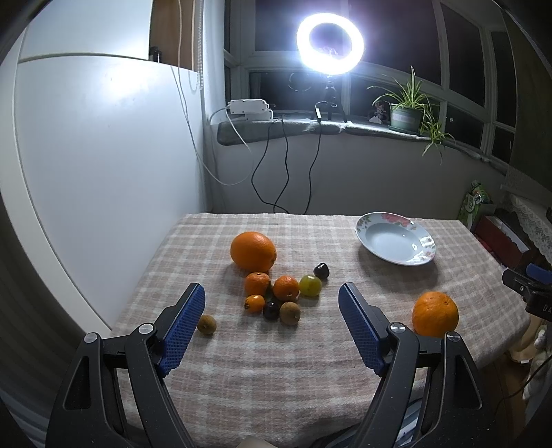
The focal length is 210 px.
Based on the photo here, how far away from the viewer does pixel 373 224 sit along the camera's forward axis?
0.426 meters

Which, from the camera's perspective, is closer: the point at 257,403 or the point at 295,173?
the point at 257,403

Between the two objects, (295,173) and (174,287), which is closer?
(174,287)

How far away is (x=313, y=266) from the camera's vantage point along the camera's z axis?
35.5 centimetres

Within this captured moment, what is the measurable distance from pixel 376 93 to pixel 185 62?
1.259 meters

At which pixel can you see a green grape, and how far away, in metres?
(310,285), 0.292 metres

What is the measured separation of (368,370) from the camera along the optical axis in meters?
0.192

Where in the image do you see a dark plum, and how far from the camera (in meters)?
(321, 271), 0.325 meters

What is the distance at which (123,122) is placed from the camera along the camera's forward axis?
10.50 inches

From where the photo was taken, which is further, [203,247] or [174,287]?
[203,247]

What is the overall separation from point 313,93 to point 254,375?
154.8 cm

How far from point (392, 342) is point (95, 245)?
352 millimetres

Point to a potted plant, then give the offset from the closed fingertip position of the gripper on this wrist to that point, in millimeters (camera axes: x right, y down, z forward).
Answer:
(406, 110), offset (523, -495, 479)

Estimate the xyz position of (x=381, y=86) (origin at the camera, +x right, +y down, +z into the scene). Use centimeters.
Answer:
(77.4, -100.8, 110.2)

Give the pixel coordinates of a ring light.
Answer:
[329, 43]

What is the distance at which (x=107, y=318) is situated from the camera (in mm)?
238

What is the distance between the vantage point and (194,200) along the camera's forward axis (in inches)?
24.86

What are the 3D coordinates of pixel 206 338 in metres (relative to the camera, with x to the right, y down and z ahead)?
(-0.085, 0.142, 0.239)

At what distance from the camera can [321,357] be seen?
0.216 m

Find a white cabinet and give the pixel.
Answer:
(102, 172)

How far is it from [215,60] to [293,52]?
2.395 feet

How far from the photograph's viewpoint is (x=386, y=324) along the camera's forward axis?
0.243 ft
